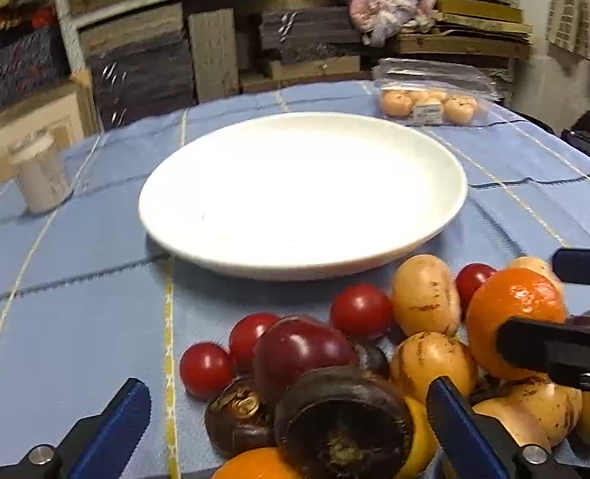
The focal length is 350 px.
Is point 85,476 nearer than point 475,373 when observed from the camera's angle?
Yes

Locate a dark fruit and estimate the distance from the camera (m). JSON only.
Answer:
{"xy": [343, 434], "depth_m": 0.090}

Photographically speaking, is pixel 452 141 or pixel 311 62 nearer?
pixel 452 141

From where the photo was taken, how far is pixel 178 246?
0.20 metres

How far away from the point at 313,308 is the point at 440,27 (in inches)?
56.25

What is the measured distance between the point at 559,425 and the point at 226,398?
147 millimetres

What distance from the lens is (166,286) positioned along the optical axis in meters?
0.23

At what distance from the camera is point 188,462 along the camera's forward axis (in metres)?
0.13

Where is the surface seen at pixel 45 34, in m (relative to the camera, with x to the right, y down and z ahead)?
(-0.946, -0.838, 0.944)

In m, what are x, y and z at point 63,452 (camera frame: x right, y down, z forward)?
(-0.056, 0.049, 0.059)

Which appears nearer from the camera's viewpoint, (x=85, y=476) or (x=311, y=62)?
(x=85, y=476)

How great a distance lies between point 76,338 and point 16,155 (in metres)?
0.26

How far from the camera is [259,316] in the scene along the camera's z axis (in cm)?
16.5

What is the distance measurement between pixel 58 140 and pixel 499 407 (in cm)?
139.9

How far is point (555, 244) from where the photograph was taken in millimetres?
232

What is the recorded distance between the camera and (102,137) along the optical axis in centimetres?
53.2

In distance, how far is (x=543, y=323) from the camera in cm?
9.3

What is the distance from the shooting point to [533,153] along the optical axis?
0.37m
